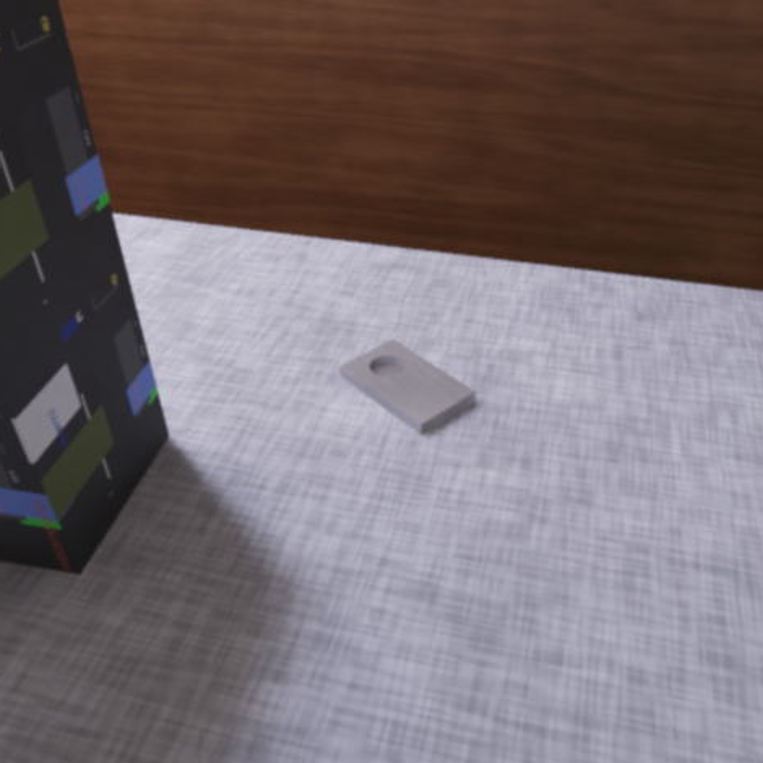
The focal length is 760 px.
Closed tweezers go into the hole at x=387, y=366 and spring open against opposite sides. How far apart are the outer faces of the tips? ~2.3 centimetres
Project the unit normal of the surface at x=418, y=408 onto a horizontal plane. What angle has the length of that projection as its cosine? ~89°
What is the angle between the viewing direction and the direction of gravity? ~52°
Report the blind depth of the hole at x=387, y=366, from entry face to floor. ~0.6 centimetres
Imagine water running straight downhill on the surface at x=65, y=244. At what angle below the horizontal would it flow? ~90°
